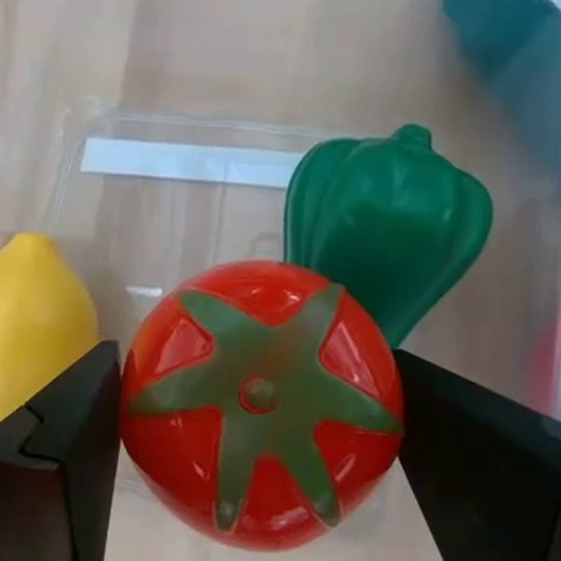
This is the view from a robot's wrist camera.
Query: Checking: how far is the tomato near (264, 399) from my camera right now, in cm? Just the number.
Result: 8.2
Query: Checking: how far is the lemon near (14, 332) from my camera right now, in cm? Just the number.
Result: 13.0
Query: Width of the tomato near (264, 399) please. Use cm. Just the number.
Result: 4.9
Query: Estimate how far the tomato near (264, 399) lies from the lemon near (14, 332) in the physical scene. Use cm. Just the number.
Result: 7.6
